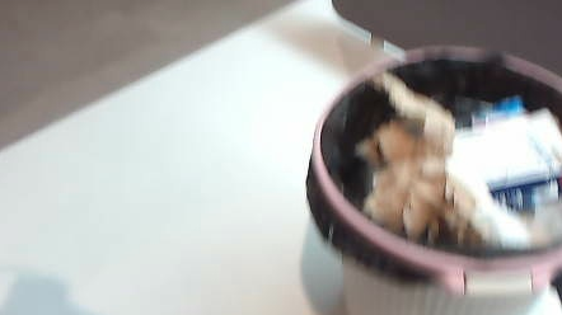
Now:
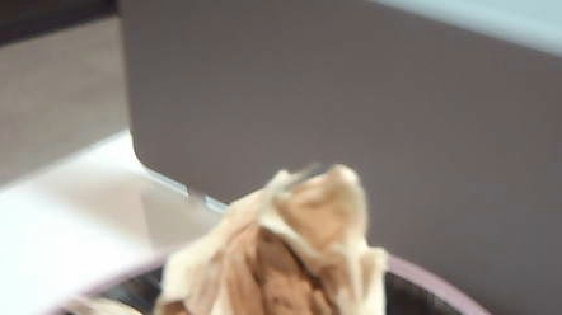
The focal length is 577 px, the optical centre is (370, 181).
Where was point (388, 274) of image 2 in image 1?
[531, 76]
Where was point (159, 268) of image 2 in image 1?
[404, 64]
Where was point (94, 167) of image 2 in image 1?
[301, 17]
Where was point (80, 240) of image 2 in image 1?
[301, 69]
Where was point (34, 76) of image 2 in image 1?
out of view
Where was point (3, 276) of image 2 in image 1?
[256, 89]
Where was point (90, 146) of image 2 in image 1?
[259, 6]
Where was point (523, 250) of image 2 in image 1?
out of view
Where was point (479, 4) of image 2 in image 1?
out of view
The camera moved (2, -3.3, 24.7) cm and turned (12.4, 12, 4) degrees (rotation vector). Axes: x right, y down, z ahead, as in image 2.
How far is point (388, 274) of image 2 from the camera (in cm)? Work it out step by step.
Same point in image 1: (531, 76)
Lens distortion: small
With the camera's turn undone = (531, 76) rotated by (-12.4, -12, -4) degrees = (401, 197)
Disparity in y = 197 − 274 = -77 px
Pixels from centre = 197 − 181 = 16 px
Depth = (focal length × move down − pixels from centre × move ahead) ÷ disparity = (577 × (-3.3) − 16 × 24.7) ÷ (-77) = (-1904.1 − 395.2) ÷ (-77) = -2299.3 ÷ (-77) = 29.9 cm
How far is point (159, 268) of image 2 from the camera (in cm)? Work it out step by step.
Same point in image 1: (404, 64)
Lens distortion: small
With the camera's turn undone = (404, 64) rotated by (-12.4, -12, -4) degrees = (279, 192)
Disparity in x = 279 − 159 = 120 px
Pixels from centre = 279 − 370 = -91 px
Depth = (focal length × move right − pixels from centre × move ahead) ÷ disparity = (577 × 2 − (-91) × 24.7) ÷ 120 = (1154 − (-2247.7)) ÷ 120 = 3401.7 ÷ 120 = 28.3 cm
